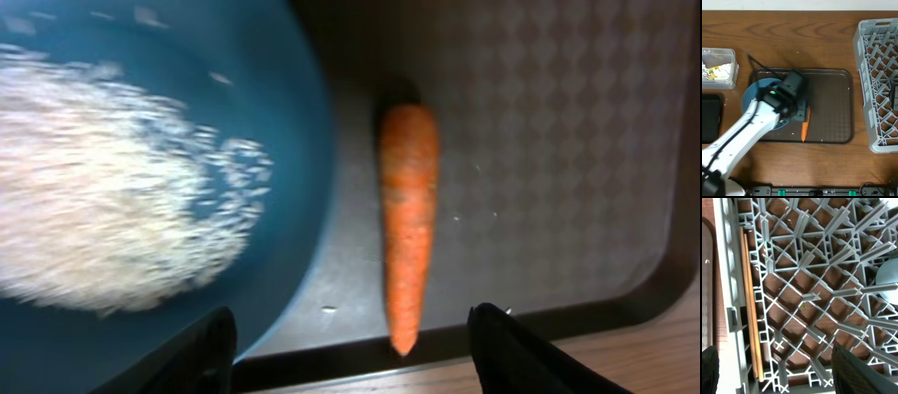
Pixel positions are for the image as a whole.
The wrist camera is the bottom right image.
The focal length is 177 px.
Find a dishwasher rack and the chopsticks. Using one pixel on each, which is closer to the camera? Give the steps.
Dishwasher rack: at (728, 279), depth: about 21.1 cm
Chopsticks: at (750, 307), depth: about 28.1 cm
Depths: 21.1 < 28.1
Answer: dishwasher rack
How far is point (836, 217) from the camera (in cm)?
25.7
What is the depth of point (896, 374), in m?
0.292
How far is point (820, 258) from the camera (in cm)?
30.4
